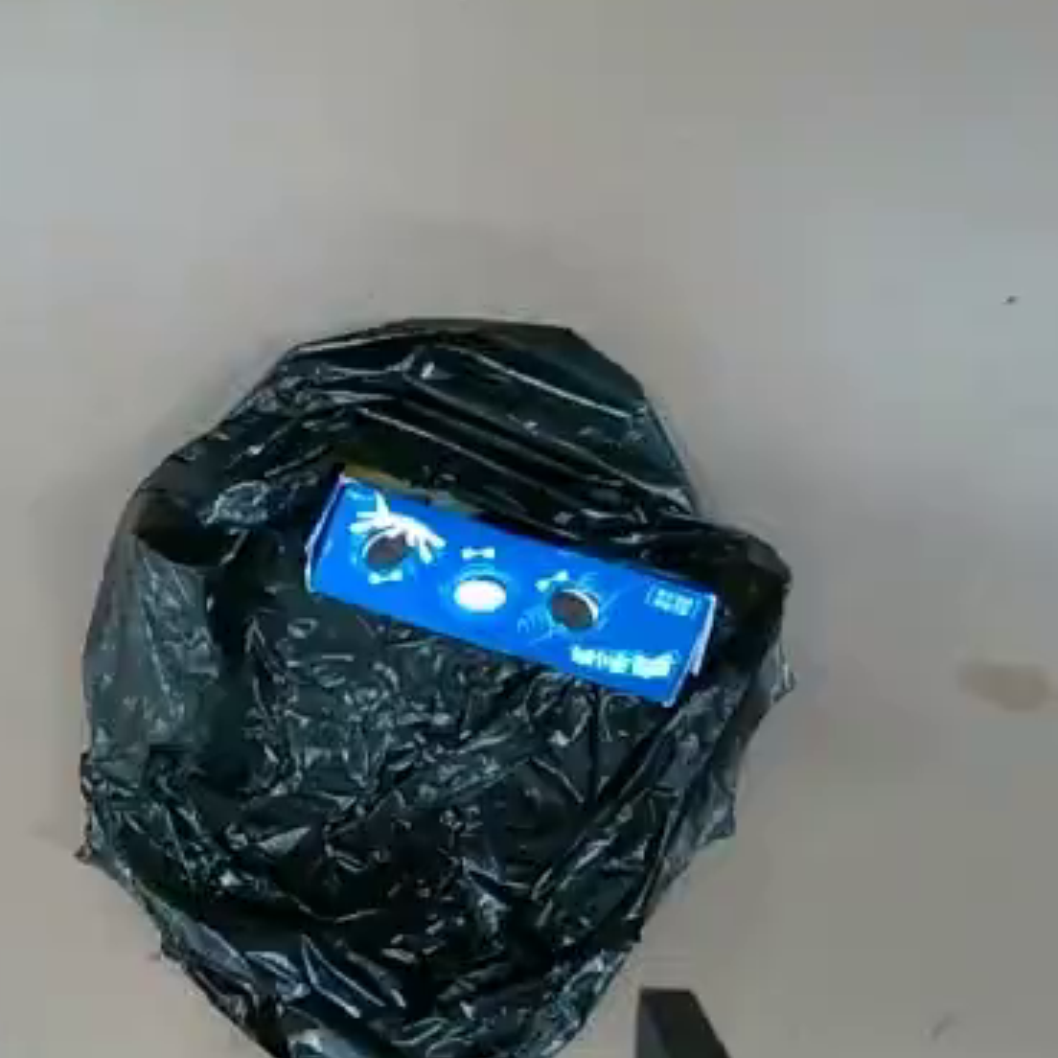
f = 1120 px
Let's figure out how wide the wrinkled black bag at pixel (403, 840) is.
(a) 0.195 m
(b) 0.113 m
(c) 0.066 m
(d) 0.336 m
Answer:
d
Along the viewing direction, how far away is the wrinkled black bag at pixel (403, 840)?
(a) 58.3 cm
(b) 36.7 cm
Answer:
a
